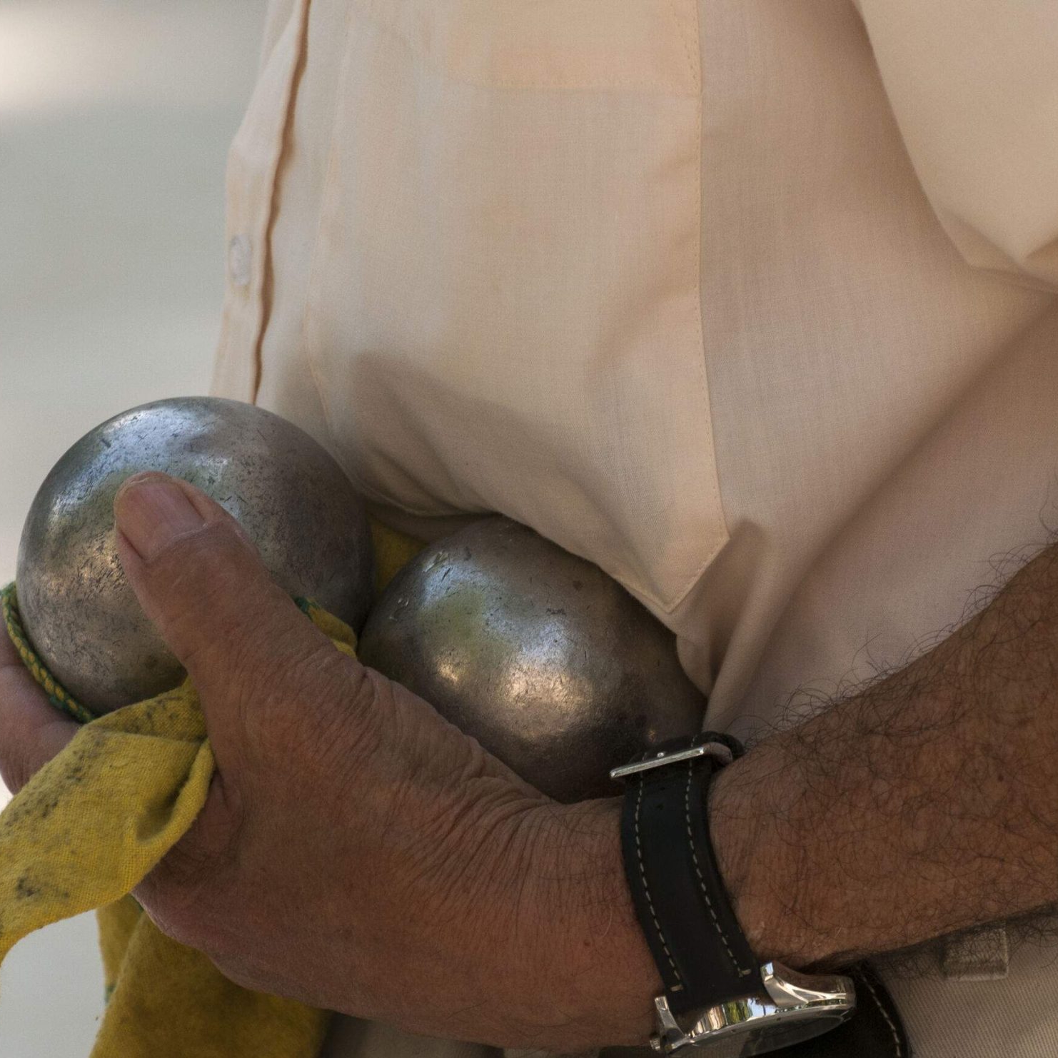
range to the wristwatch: 489 millimeters
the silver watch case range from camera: 488 millimeters
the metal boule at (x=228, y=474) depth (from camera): 524 millimeters
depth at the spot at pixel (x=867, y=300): 494 millimeters
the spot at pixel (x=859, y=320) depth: 494 millimeters
